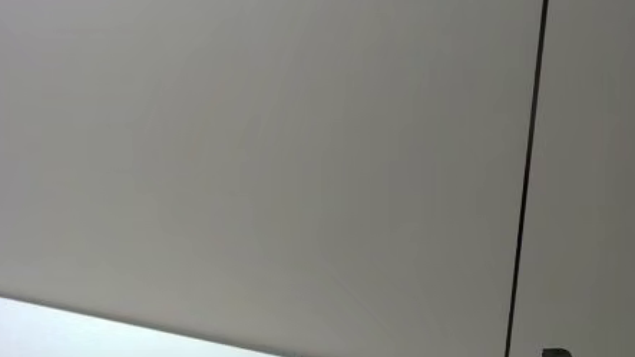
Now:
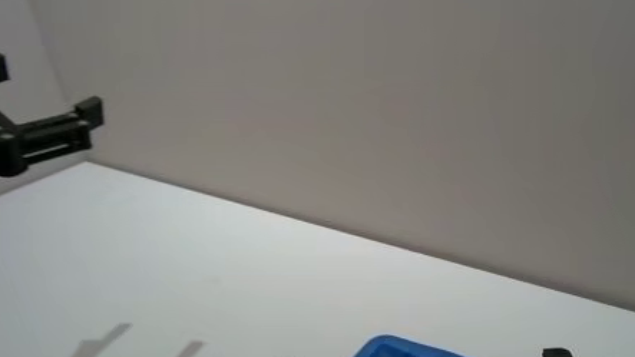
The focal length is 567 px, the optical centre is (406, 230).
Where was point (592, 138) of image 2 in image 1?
[346, 239]
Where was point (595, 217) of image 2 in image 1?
[356, 302]
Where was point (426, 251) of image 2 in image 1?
[219, 339]
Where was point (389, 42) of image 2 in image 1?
[173, 156]
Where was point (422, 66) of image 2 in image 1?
[203, 178]
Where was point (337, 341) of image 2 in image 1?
out of view
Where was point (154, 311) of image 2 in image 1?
out of view
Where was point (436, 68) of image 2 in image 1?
[216, 179]
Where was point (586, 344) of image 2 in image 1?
out of view
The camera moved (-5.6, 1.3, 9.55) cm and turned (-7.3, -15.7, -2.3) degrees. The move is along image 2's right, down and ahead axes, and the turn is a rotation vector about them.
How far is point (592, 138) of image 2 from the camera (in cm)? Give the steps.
Match in image 1: (346, 239)
Lens distortion: small
Without the rotation = (346, 239) rotated by (7.3, 15.7, 2.3) degrees = (504, 167)
Disparity in x = 504 - 592 = -88 px
Pixels from centre = 504 - 406 = 98 px
Depth = (focal length * move right - pixels from centre * move ahead) / disparity = (567 * (-5.6) - 98 * 9.55) / (-88) = (-3175.2 - 935.9) / (-88) = -4111.1 / (-88) = 46.7 cm
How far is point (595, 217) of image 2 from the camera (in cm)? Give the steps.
Match in image 1: (356, 302)
Lens distortion: small
Without the rotation = (356, 302) rotated by (7.3, 15.7, 2.3) degrees = (511, 230)
Disparity in x = 511 - 595 = -84 px
Pixels from centre = 511 - 406 = 105 px
Depth = (focal length * move right - pixels from centre * move ahead) / disparity = (567 * (-5.6) - 105 * 9.55) / (-84) = (-3175.2 - 1002.75) / (-84) = -4177.95 / (-84) = 49.7 cm
